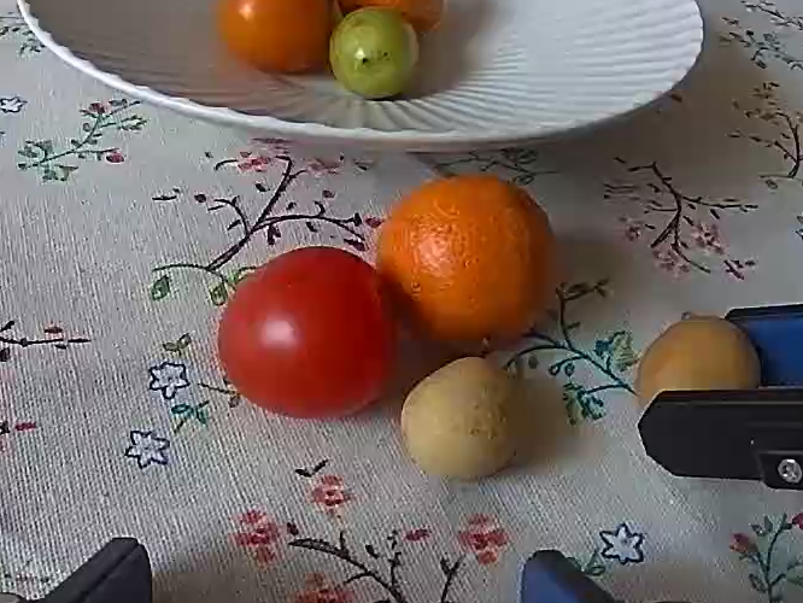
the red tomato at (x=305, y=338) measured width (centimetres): 4
